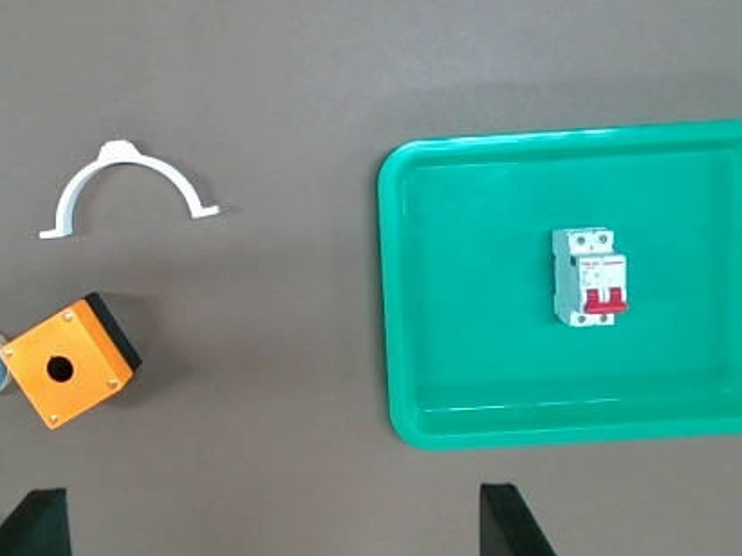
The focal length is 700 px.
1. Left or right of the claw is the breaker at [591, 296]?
right
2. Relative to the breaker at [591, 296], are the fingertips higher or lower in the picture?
lower
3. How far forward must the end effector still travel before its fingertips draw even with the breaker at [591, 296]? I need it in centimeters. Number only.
37
